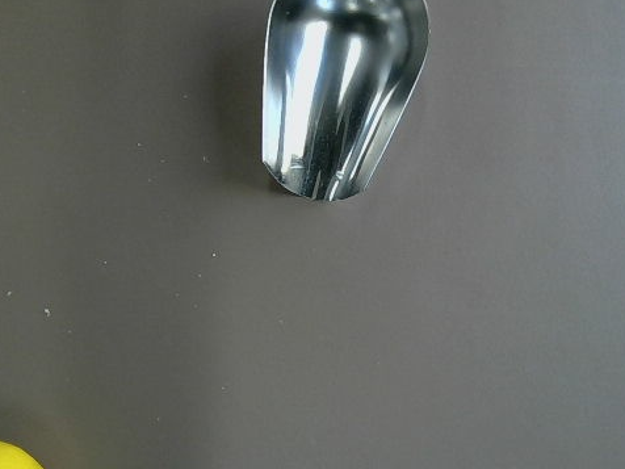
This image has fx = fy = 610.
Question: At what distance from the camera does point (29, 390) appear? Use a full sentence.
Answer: The photo places point (29, 390) at a depth of 15.7 inches.

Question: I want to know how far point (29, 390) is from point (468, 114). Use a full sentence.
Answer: Point (29, 390) and point (468, 114) are 13.3 inches apart.

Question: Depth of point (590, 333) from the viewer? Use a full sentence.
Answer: Point (590, 333) lies at roughly 15.3 inches from the camera.

